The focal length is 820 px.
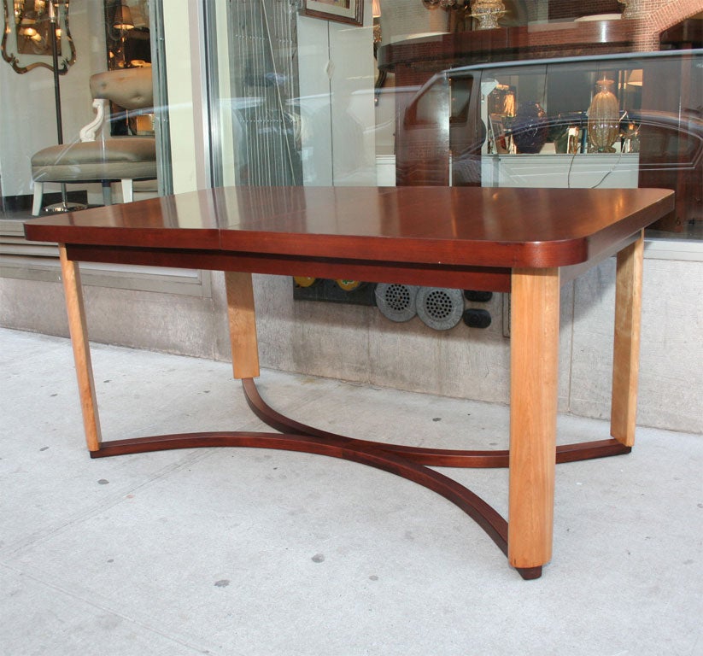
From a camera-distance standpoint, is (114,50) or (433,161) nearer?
(433,161)

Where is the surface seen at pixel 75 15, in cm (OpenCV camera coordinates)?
(-123, -140, 364)

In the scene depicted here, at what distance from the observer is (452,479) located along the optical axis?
6.60ft

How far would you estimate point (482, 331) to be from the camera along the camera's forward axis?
266cm

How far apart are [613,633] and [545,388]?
445 millimetres

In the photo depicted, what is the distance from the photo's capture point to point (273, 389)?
2918 mm

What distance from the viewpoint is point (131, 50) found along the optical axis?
3.38 m

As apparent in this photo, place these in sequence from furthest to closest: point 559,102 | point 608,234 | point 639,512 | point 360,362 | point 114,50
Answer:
point 114,50 > point 360,362 > point 559,102 > point 639,512 > point 608,234

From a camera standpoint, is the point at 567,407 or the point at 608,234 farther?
the point at 567,407

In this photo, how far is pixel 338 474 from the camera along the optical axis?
2158 millimetres

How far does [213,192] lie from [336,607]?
149 cm

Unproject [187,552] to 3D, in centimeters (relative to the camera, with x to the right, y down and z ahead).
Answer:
(-36, 49, 178)

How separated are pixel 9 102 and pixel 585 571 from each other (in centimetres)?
359

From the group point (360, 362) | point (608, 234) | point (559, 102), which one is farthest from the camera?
point (360, 362)

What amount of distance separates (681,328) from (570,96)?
0.75m

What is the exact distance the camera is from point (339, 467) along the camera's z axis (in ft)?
7.23

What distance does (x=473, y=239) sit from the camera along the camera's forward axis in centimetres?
138

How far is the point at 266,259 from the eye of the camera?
1.74 metres

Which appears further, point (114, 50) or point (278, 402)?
point (114, 50)

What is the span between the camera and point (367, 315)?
2879mm

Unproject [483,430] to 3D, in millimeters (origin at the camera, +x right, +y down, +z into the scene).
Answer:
(396, 308, 2439)

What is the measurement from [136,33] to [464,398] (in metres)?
2.01

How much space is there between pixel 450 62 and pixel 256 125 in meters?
0.89
